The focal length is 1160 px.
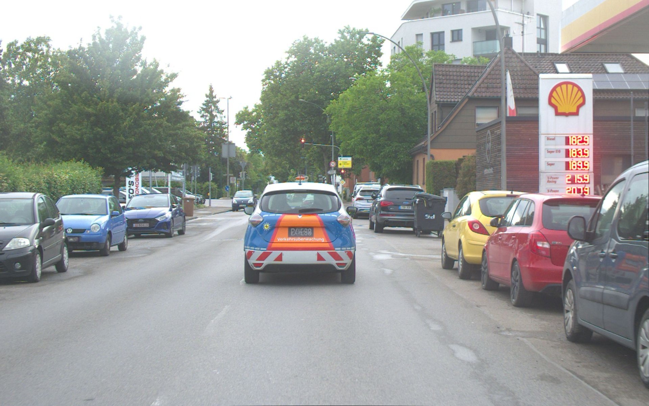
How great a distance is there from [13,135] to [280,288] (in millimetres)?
24191

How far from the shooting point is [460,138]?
6232 centimetres

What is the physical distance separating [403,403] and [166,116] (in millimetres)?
44482

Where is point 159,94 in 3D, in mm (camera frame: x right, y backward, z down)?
(-7061, -50263, -4512)

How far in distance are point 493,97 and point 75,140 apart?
23424 mm

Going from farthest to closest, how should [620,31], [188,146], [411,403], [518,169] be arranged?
[188,146] → [518,169] → [620,31] → [411,403]

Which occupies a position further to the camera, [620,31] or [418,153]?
[418,153]

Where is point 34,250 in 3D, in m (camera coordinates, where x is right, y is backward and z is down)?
(-4.74, -19.11, 0.85)

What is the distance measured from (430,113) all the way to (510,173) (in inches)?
1246

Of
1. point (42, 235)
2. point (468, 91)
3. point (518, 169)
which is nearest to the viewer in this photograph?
point (42, 235)

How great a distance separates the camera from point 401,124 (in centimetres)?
7153

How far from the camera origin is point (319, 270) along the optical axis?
16802 mm

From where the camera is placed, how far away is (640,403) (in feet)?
27.3

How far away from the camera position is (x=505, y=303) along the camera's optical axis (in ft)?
49.9

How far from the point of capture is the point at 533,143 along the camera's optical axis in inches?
1576

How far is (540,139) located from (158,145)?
17.9 m

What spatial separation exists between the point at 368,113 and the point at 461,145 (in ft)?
36.0

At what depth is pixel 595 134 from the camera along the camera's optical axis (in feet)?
122

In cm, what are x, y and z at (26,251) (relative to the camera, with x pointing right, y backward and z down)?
(-482, -1887, 86)

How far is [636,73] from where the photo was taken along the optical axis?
64.5 metres

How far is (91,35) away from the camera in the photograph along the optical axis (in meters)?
51.6

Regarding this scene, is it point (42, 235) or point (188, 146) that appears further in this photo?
point (188, 146)

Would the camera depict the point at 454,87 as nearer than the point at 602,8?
No
